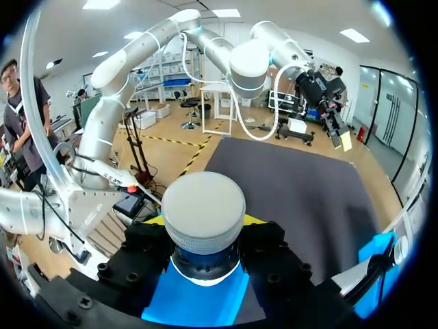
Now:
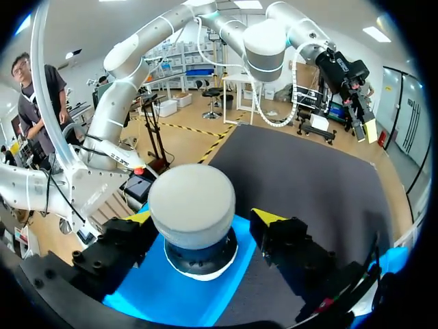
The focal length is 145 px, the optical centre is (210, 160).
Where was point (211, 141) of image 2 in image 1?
[191, 152]
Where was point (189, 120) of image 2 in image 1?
[169, 132]
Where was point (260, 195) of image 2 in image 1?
[249, 203]
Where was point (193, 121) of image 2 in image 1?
[172, 132]
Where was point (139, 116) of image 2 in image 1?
[119, 128]
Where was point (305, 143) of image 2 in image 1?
[285, 151]
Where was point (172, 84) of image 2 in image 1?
[150, 95]
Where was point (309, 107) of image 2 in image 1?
[286, 111]
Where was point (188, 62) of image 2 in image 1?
[165, 72]
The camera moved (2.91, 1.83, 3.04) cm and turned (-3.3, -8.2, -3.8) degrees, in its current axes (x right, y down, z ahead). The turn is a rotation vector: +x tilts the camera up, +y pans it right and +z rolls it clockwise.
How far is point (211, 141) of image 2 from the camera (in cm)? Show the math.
In image 1: (191, 152)
Lens distortion: small
With the camera's turn undone = (191, 152) rotated by (3.3, 8.2, 3.8) degrees = (213, 143)
Disparity in x = 213 - 211 = 2 px, too small to triangulate
Estimated depth: about 181.8 cm
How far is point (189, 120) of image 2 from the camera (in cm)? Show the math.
In image 1: (169, 132)
Lens distortion: small
With the camera's turn undone = (169, 132) rotated by (3.3, 8.2, 3.8) degrees = (192, 122)
Disparity in x = 192 - 189 = 3 px, too small to triangulate
Estimated depth: about 231.9 cm
